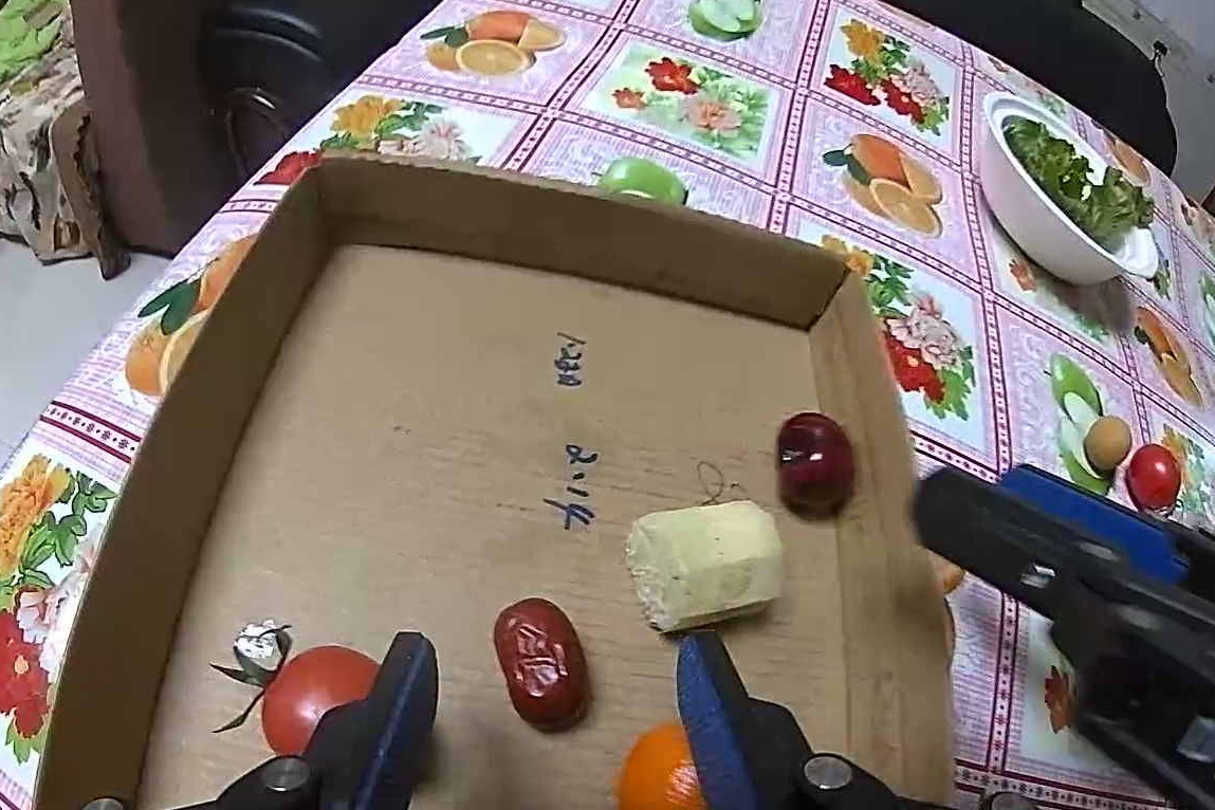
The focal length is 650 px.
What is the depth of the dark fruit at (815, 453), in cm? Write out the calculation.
Actual span: about 3.1 cm
Endpoints: (815, 412), (815, 513)
Span in pixels = 513 - 412 = 101 px
Depth = focal length * actual span / span in pixels = 650 * 3.1 / 101 = 20.0 cm
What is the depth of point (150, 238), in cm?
118.0
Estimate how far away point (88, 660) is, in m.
0.12
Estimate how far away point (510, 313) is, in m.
0.22
